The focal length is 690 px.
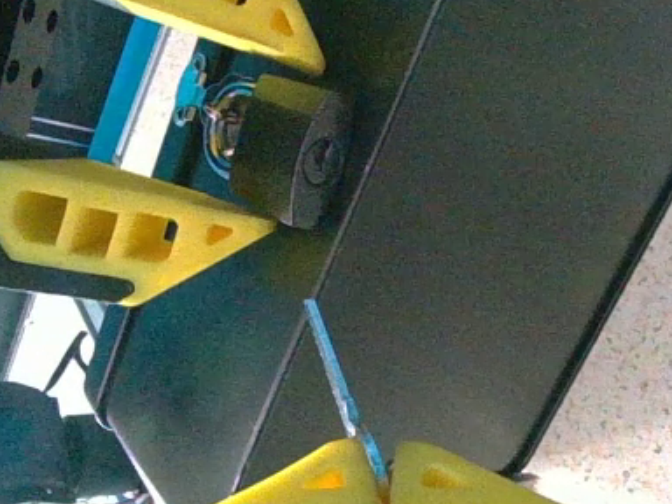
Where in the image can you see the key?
(336,368)

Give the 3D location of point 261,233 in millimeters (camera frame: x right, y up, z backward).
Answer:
(-18, 5, -168)

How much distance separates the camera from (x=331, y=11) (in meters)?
0.17

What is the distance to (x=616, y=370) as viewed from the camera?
11.19 inches

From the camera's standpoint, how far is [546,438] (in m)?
0.31

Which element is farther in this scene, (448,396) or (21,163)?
(448,396)

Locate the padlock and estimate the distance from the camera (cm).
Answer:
[287, 149], 15.4 cm

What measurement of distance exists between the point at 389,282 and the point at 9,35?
0.11 meters

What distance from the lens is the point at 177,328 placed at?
20.5 centimetres

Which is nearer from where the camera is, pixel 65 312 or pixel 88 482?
pixel 88 482

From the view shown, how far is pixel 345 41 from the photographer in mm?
166

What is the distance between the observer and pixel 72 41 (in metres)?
0.67

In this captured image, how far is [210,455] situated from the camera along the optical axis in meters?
0.19

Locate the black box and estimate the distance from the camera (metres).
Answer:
(567, 97), 0.194 metres

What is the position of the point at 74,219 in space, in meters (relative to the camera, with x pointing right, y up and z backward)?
(-0.057, 0.007, -0.152)

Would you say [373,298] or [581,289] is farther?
[581,289]

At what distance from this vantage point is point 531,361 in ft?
0.86

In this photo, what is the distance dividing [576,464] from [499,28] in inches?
8.18

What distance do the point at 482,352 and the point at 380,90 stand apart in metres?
0.11
